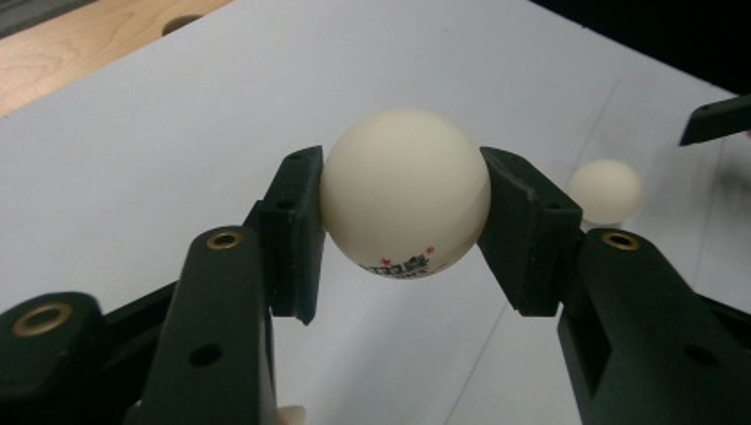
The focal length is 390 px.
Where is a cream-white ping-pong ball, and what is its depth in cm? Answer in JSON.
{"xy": [606, 181], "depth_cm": 22.1}
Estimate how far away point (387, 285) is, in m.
0.20
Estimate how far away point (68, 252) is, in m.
0.19
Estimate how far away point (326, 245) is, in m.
0.21
